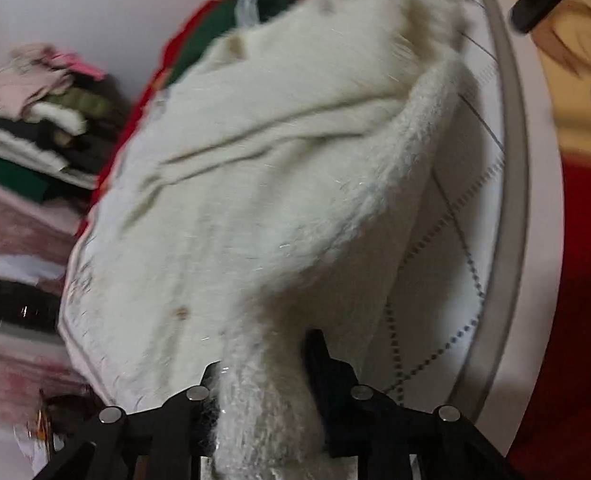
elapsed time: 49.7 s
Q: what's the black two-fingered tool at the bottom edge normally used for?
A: gripping and picking things up
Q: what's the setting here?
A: It looks like an indoor spot with a fuzzy white cloth on a padded white surface and piles of fabric in the background.
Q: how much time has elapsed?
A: 49.7 s have elapsed.
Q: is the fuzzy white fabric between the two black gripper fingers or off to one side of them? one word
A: between
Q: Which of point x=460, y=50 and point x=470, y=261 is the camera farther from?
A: Point x=460, y=50.
